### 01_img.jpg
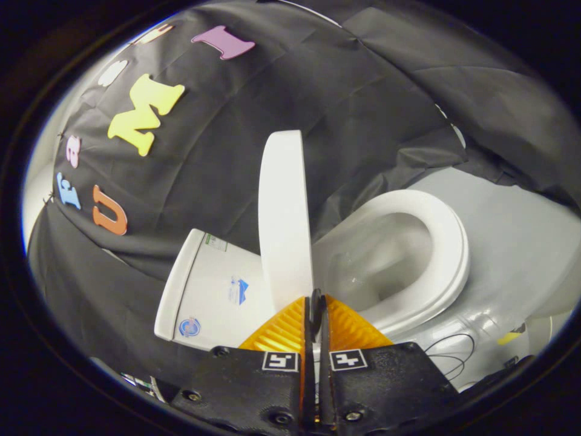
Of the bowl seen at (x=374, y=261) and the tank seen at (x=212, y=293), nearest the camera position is the tank.
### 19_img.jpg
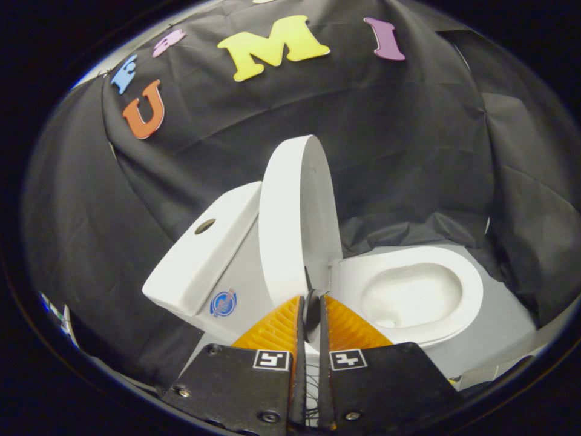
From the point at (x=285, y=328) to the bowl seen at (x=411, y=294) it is 22.3 in.
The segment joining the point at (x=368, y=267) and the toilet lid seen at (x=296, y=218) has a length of 16.6 in.
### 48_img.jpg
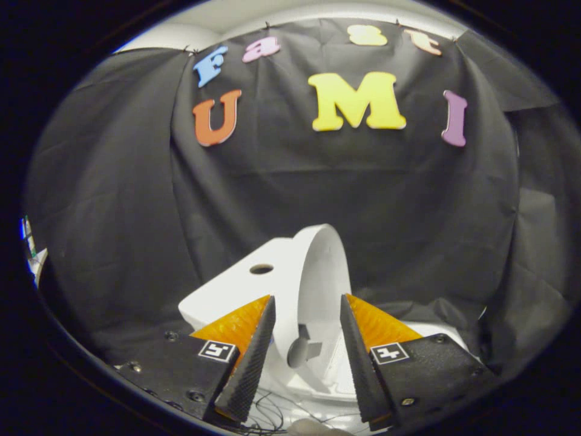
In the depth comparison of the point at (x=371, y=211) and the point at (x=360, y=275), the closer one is the point at (x=371, y=211).
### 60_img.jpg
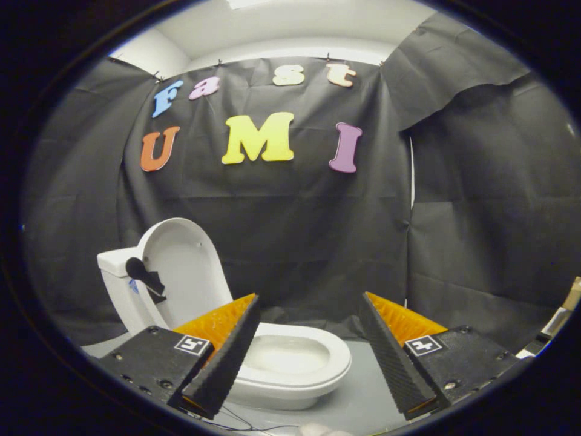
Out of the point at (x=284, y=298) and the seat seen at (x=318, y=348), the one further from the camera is the point at (x=284, y=298).
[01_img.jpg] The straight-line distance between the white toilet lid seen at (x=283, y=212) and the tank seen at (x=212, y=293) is 14.7 in.
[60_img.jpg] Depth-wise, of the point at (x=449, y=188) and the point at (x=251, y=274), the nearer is the point at (x=449, y=188).
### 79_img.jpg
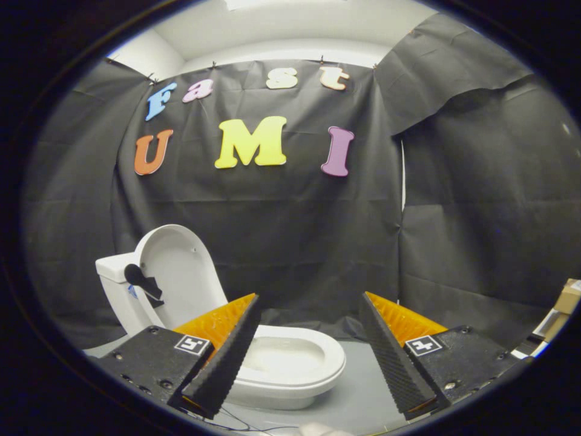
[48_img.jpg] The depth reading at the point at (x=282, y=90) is 28.7 in.
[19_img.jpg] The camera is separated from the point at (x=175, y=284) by 8.2 in.
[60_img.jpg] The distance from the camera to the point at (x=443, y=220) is 26.1 in.
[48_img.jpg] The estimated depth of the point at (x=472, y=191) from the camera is 24.1 in.
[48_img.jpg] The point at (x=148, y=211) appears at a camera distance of 33.8 in.
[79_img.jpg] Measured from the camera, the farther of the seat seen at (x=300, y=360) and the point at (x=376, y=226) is the point at (x=376, y=226).
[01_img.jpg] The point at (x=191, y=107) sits 24.0 in from the camera.
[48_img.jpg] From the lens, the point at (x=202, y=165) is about 37.5 in away.
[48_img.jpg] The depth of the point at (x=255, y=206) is 39.4 in.
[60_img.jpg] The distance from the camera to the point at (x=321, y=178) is 39.1 in.
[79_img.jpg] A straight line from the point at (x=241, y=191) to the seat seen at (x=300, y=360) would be 36.5 in long.
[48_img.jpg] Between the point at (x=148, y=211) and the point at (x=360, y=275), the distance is 49.4 in.
